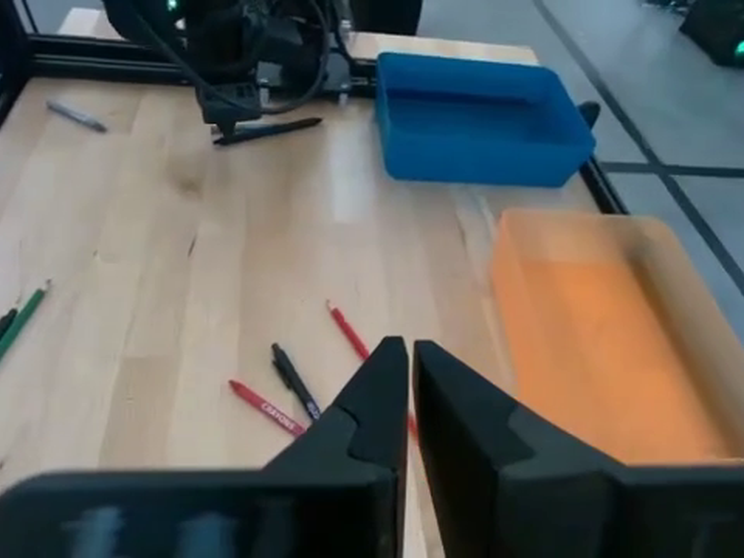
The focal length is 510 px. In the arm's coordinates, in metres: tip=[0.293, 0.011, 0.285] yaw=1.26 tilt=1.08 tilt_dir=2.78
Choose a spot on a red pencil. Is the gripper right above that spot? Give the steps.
Red pencil: at (242, 392)
Where the gripper would land: below the picture
Offset right in the picture ≈ -0.084 m
Offset up in the picture ≈ 0.139 m
Picture right, in the arm's axes = (cos(yaw), sin(yaw)) = (cos(1.26), sin(1.26)) = (0.306, 0.952)
Picture up, in the arm's axes = (-sin(yaw), cos(yaw)) = (-0.952, 0.306)
Move = offset right * picture right + offset up * picture up = -0.084 * (0.306, 0.952) + 0.139 * (-0.952, 0.306) = (-0.158, -0.037) m
Goal = tip + move = (0.293, 0.011) + (-0.158, -0.037) = (0.135, -0.026) m
Length of the move = sqrt((-0.158)^2 + (-0.037)^2) = 0.162 m
Lined up (within 0.02 m)? 0.162 >= 0.02, so no
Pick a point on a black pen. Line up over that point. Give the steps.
Black pen: at (281, 361)
Where the gripper would land: below the picture
Offset right in the picture ≈ -0.055 m
Offset up in the picture ≈ 0.169 m
Picture right, in the arm's axes = (cos(yaw), sin(yaw)) = (cos(1.26), sin(1.26)) = (0.306, 0.952)
Picture up, in the arm's axes = (-sin(yaw), cos(yaw)) = (-0.952, 0.306)
Move = offset right * picture right + offset up * picture up = -0.055 * (0.306, 0.952) + 0.169 * (-0.952, 0.306) = (-0.178, -0.001) m
Goal = tip + move = (0.293, 0.011) + (-0.178, -0.001) = (0.115, 0.010) m
Length of the move = sqrt((-0.178)^2 + (-0.001)^2) = 0.178 m
Lined up to begin with (within 0.02 m)? 0.178 >= 0.02, so no
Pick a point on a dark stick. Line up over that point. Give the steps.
Dark stick: at (2, 324)
Where the gripper would land: below the picture
Offset right in the picture ≈ -0.288 m
Offset up in the picture ≈ 0.182 m
Picture right, in the arm's axes = (cos(yaw), sin(yaw)) = (cos(1.26), sin(1.26)) = (0.306, 0.952)
Picture up, in the arm's axes = (-sin(yaw), cos(yaw)) = (-0.952, 0.306)
Move = offset right * picture right + offset up * picture up = -0.288 * (0.306, 0.952) + 0.182 * (-0.952, 0.306) = (-0.261, -0.218) m
Goal = tip + move = (0.293, 0.011) + (-0.261, -0.218) = (0.032, -0.207) m
Length of the move = sqrt((-0.261)^2 + (-0.218)^2) = 0.340 m
Lined up to begin with (within 0.02 m)? 0.340 >= 0.02, so no
